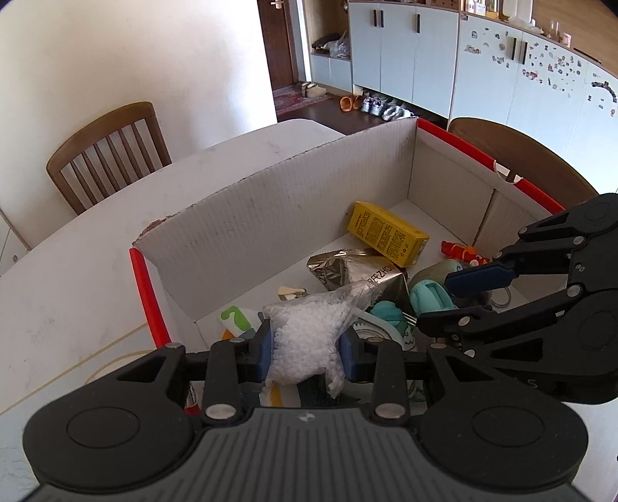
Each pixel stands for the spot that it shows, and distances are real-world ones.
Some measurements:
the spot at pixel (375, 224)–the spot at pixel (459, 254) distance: 8.6 centimetres
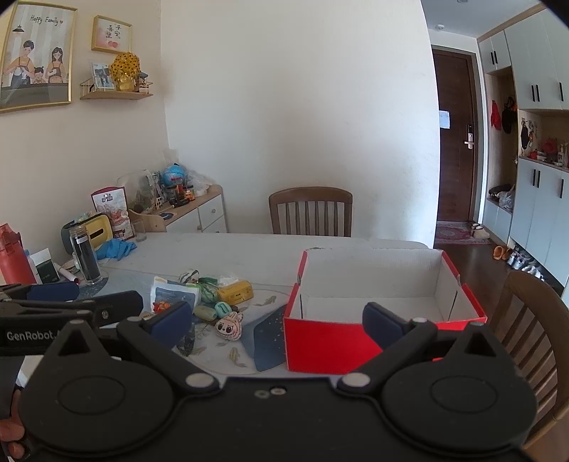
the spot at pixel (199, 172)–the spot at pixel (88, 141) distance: 75.9 centimetres
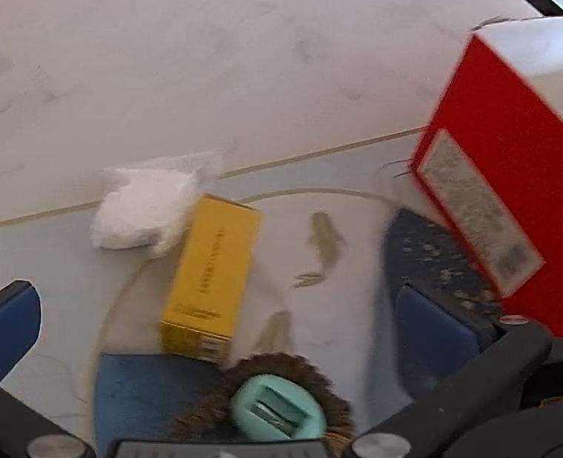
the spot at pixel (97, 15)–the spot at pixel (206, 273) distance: 25.1 centimetres
